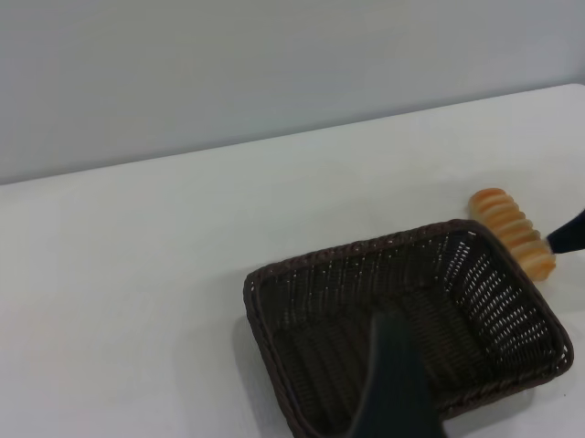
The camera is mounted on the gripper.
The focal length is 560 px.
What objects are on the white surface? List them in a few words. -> A dark basket and a piece of bread
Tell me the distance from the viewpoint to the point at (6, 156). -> 720 millimetres.
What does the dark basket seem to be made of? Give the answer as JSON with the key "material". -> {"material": "woven wicker or a wicker-like material"}
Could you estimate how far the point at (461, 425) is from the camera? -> 593 millimetres.
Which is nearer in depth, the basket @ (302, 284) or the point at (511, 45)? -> The basket @ (302, 284).
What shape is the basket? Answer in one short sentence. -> The basket is rectangular with rounded corners.
